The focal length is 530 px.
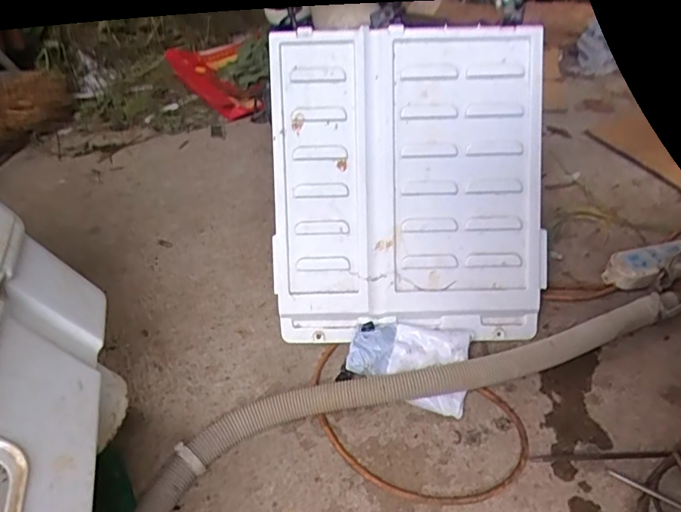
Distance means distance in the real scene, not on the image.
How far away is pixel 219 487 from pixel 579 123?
3.141ft

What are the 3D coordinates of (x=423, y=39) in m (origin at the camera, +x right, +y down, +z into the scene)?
(0.107, -0.280, 0.685)

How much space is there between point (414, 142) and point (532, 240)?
0.203 meters

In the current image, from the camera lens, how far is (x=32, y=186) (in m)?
1.028

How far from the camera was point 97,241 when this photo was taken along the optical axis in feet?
3.070

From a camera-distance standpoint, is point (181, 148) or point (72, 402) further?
point (181, 148)

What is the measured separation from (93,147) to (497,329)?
0.921 meters

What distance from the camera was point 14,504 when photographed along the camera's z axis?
0.306m

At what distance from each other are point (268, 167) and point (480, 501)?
0.763m

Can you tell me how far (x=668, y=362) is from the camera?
67.3 cm

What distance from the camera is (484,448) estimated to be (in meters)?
0.617

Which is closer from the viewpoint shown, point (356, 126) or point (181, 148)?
point (356, 126)

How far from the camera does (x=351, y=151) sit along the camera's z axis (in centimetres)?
70.9

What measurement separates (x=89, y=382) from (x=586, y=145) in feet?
3.149

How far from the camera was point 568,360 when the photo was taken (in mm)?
668

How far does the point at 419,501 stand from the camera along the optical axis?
1.891ft

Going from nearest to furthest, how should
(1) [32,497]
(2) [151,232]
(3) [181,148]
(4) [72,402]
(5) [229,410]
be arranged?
(1) [32,497]
(4) [72,402]
(5) [229,410]
(2) [151,232]
(3) [181,148]

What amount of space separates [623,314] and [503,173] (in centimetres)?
24.3

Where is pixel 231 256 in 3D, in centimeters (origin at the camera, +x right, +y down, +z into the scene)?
(-18.6, 0.1, 89.9)

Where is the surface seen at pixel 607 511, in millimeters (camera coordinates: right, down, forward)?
(280, 267, 553)

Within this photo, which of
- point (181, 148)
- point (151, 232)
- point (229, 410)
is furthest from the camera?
point (181, 148)

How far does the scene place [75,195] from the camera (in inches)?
41.00

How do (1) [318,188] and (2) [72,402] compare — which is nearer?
(2) [72,402]
